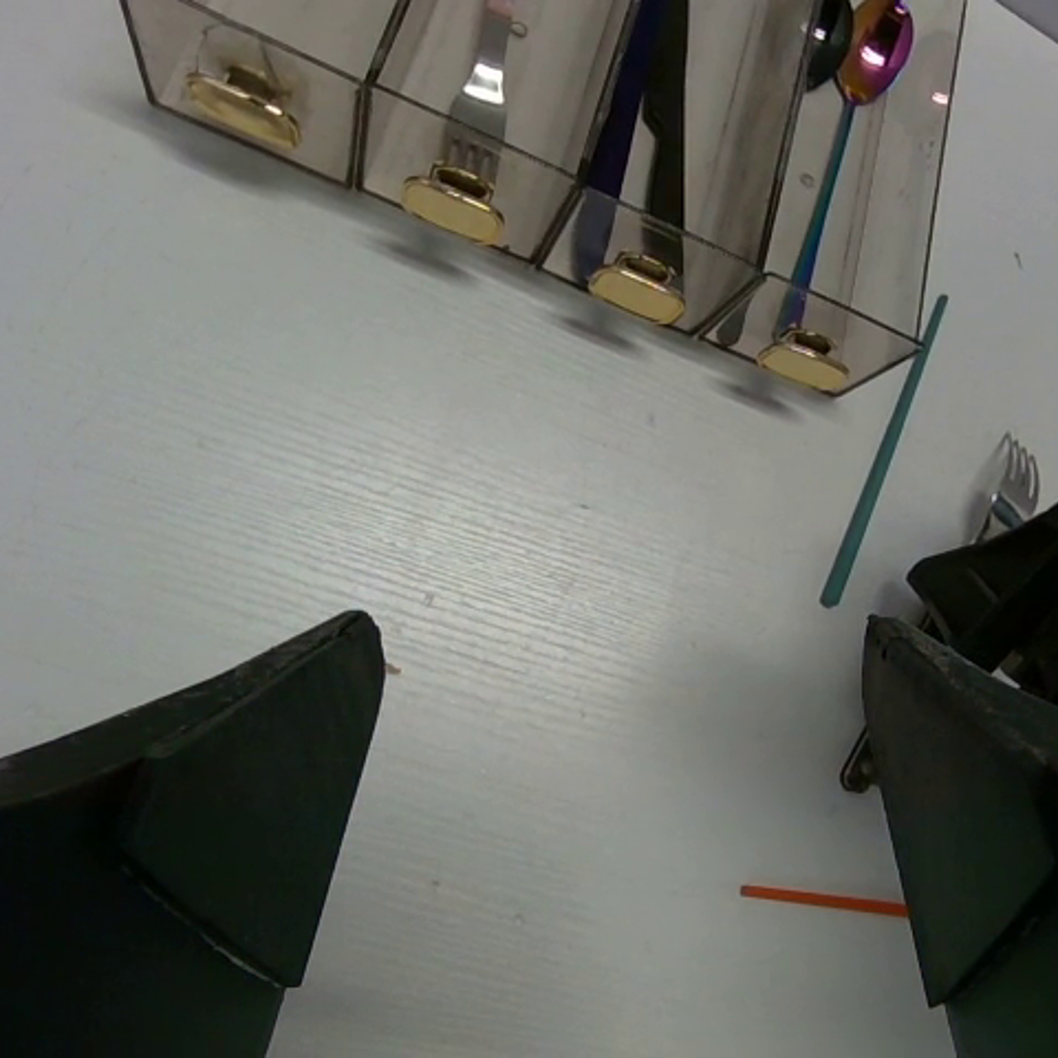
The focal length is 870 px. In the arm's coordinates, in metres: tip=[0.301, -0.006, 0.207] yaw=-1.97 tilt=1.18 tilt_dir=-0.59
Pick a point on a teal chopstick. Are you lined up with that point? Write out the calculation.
Teal chopstick: at (869, 497)
Going straight down, the gripper lands at: (423, 702)
Offset right in the image ≈ 0.203 m
Offset up in the image ≈ 0.103 m
Image right, in the arm's axes = (cos(yaw), sin(yaw)) = (cos(-1.97), sin(-1.97)) = (-0.389, -0.921)
Image up, in the arm's axes = (-sin(yaw), cos(yaw)) = (0.921, -0.389)
Move = offset right × image right + offset up × image up = 0.203 × (-0.389, -0.921) + 0.103 × (0.921, -0.389) = (0.016, -0.227) m
Target = tip + move = (0.301, -0.006) + (0.016, -0.227) = (0.317, -0.233) m
Length of the move = √(0.016² + (-0.227)²) = 0.228 m
Lined up (within 0.02 m)? 0.228 ≥ 0.02, so no
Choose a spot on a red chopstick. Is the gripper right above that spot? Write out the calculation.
Red chopstick: at (810, 902)
Going straight down, the gripper lands at: (423, 702)
Offset right in the image ≈ 0.167 m
Offset up in the image ≈ -0.079 m
Image right, in the arm's axes = (cos(yaw), sin(yaw)) = (cos(-1.97), sin(-1.97)) = (-0.389, -0.921)
Image up, in the arm's axes = (-sin(yaw), cos(yaw)) = (0.921, -0.389)
Move = offset right × image right + offset up × image up = 0.167 × (-0.389, -0.921) + (-0.079) × (0.921, -0.389) = (-0.138, -0.123) m
Target = tip + move = (0.301, -0.006) + (-0.138, -0.123) = (0.163, -0.129) m
Length of the move = √((-0.138)² + (-0.123)²) = 0.185 m
Lined up (within 0.02 m)? 0.185 ≥ 0.02, so no
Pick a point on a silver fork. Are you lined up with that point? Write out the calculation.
Silver fork: at (481, 155)
Going straight down, the gripper lands at: (423, 702)
Offset right in the image ≈ -0.005 m, ignoring height (the point only appears right of the landing spot because of the viewpoint)
Offset up in the image ≈ 0.189 m
Image right, in the arm's axes = (cos(yaw), sin(yaw)) = (cos(-1.97), sin(-1.97)) = (-0.389, -0.921)
Image up, in the arm's axes = (-sin(yaw), cos(yaw)) = (0.921, -0.389)
Move = offset right × image right + offset up × image up = -0.005 × (-0.389, -0.921) + 0.189 × (0.921, -0.389) = (0.176, -0.069) m
Target = tip + move = (0.301, -0.006) + (0.176, -0.069) = (0.477, -0.075) m
Length of the move = √(0.176² + (-0.069)²) = 0.189 m
Lined up (within 0.02 m)? 0.189 ≥ 0.02, so no
